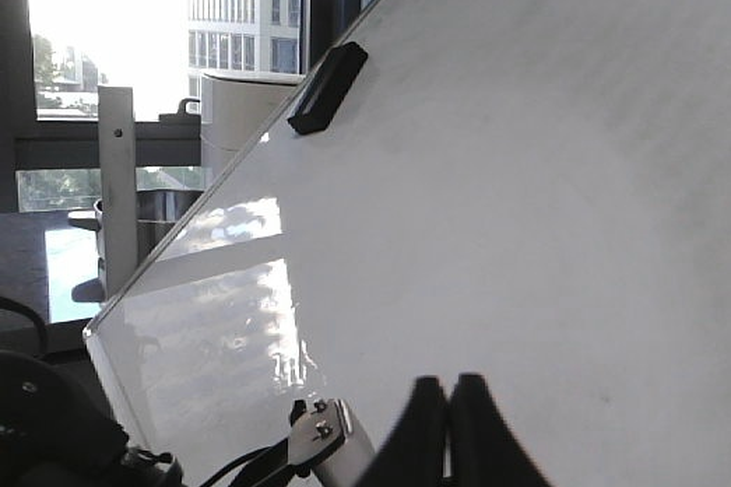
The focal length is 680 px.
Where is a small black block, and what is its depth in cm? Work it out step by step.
Position in the image: (329, 87)
Edges: (299, 133), (352, 42)
Apparent size = sqrt((352 - 299)^2 + (133 - 42)^2) = 105 px
True size: about 12.1 cm
Depth = focal length * true size / apparent size = 680 * 12.1 / 105 = 78.4 cm
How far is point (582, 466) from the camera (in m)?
0.357
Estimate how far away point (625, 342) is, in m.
0.379
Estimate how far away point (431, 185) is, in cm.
57.3
